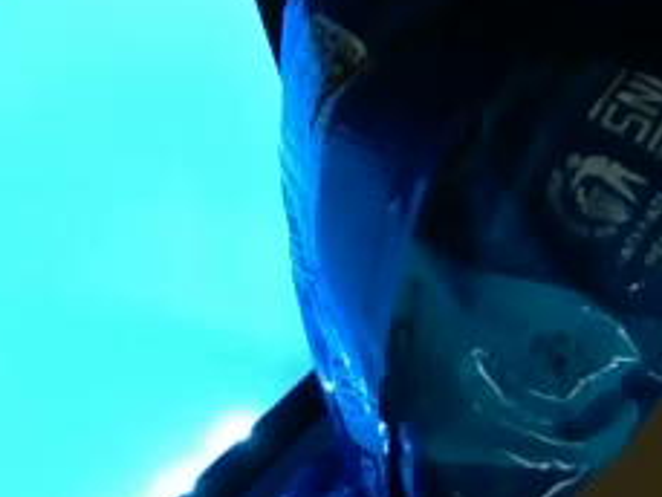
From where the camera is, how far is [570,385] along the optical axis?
7.2cm

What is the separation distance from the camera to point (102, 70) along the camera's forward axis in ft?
0.33

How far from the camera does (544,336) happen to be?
7.2 centimetres

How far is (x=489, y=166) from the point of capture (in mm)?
70

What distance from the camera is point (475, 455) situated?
0.245 ft

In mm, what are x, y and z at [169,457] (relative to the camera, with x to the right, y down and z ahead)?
(-18, 24, 115)

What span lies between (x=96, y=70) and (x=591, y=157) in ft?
0.18

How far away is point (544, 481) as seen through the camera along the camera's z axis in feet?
0.24

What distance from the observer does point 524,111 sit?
0.226 feet

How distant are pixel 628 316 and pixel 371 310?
2.0 centimetres

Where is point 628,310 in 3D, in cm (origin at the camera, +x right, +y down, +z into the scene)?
(2.3, 0.5, 7.0)

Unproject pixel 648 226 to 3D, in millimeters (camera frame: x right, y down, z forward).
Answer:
(24, -2, 68)

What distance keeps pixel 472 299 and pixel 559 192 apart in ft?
0.04

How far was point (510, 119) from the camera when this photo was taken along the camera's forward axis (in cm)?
6.9

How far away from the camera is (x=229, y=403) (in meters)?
0.12

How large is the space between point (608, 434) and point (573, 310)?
0.42 inches
